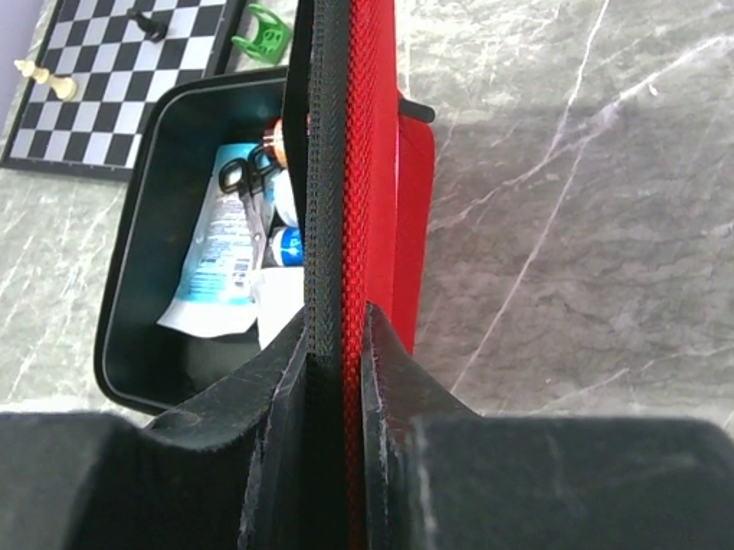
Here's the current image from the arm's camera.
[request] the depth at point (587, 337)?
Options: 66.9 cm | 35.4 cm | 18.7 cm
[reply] 35.4 cm
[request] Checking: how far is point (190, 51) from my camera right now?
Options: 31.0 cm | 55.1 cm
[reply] 55.1 cm
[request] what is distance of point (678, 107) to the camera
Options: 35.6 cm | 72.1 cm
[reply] 35.6 cm
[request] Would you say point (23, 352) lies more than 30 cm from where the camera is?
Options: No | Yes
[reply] Yes
